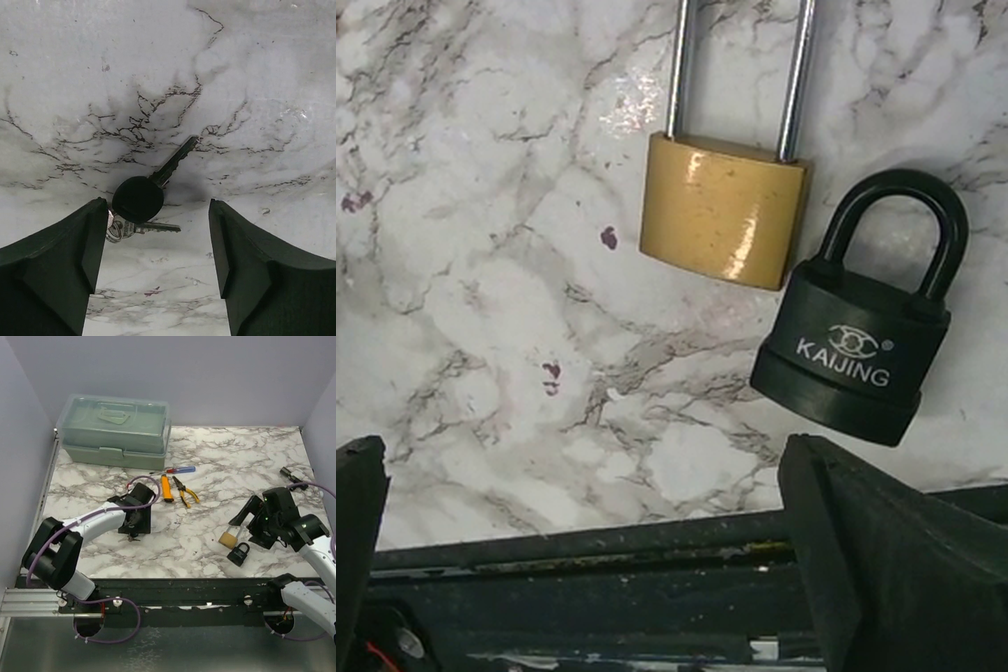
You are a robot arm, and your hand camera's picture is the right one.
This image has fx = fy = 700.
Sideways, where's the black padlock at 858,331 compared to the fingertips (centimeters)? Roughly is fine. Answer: right by 8
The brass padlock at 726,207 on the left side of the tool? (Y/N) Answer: N
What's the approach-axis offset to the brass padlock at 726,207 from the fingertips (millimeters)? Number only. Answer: 112
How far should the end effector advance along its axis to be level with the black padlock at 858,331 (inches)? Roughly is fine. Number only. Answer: 3
